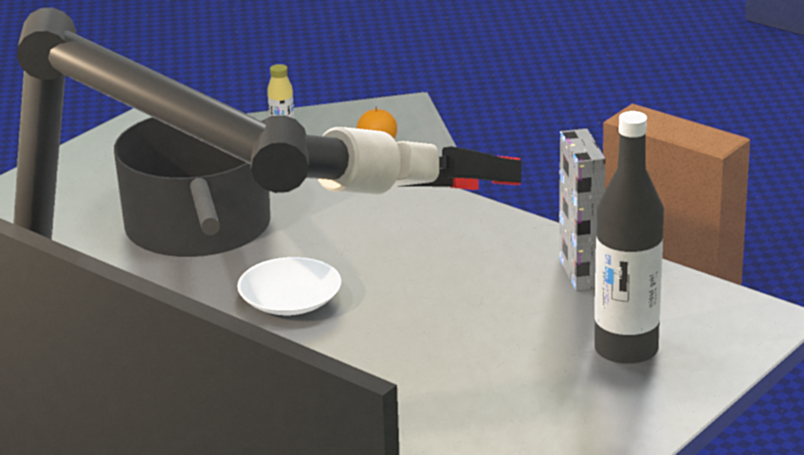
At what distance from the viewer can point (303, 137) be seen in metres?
1.910

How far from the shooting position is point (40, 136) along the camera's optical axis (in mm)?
2060

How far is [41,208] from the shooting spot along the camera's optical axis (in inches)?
82.69

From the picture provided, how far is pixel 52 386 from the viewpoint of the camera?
2.072 m

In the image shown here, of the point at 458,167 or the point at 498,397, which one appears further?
the point at 498,397

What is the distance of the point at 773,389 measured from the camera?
3.798 metres

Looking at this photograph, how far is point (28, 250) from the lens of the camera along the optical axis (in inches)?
78.85

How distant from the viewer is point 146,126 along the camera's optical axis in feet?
9.082

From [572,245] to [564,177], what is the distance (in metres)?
0.085

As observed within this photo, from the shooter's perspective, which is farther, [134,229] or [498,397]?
[134,229]

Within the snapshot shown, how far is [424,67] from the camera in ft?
16.591

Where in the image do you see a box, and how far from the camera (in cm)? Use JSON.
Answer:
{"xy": [579, 205], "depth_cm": 251.2}

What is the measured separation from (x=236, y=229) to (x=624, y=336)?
555mm

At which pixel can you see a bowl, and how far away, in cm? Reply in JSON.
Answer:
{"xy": [289, 285], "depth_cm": 259.5}

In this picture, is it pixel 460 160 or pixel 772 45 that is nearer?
pixel 460 160

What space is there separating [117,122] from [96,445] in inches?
40.56

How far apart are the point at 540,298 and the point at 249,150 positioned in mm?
742

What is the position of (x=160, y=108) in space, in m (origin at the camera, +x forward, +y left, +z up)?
(1.949, 0.226, 0.111)

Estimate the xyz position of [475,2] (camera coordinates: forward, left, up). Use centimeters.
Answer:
(540.0, -19.1, 58.4)
